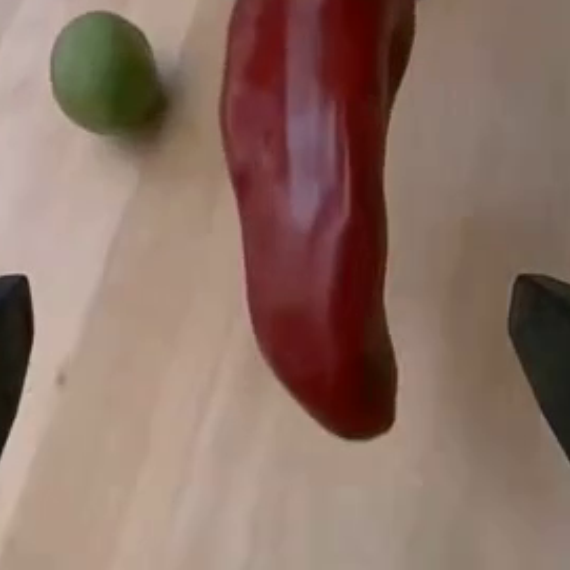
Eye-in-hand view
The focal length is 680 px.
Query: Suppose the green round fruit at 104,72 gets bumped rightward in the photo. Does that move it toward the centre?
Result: Yes
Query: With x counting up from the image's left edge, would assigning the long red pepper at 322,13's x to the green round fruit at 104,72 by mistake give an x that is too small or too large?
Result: Too large
